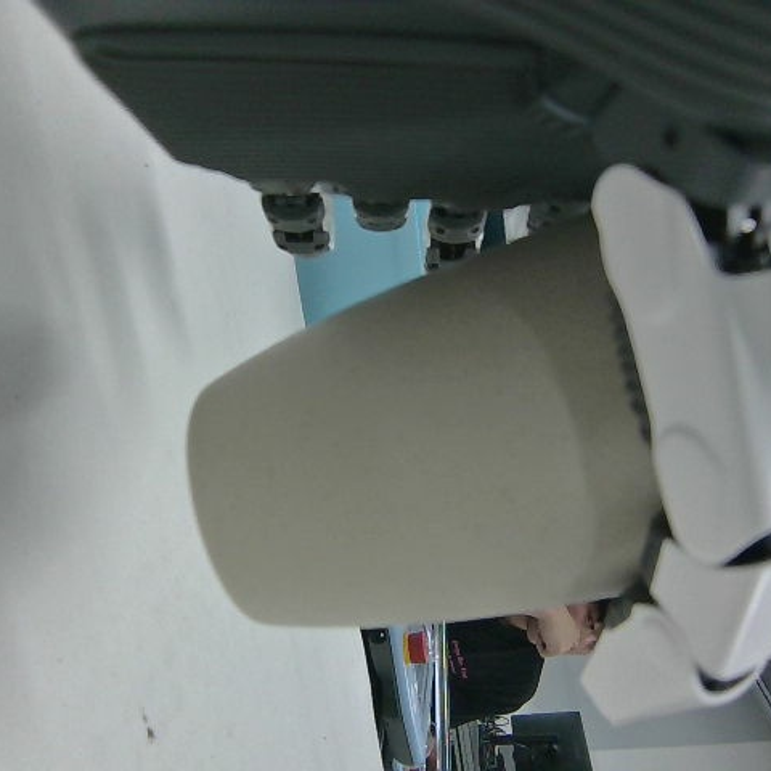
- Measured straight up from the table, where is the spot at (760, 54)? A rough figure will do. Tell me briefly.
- It's 15 centimetres up.
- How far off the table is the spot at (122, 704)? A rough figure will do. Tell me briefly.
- It's 0 centimetres up.
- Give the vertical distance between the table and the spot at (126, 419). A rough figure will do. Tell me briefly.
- It's 0 centimetres up.
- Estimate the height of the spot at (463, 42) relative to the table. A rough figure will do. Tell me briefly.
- Its height is 12 centimetres.
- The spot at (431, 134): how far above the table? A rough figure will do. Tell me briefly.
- Its height is 12 centimetres.
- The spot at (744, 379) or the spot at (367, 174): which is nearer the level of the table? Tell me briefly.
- The spot at (367, 174) is lower.
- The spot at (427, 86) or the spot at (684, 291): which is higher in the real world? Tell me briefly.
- The spot at (684, 291) is higher.
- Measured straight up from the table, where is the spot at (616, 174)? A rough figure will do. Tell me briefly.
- It's 14 centimetres up.
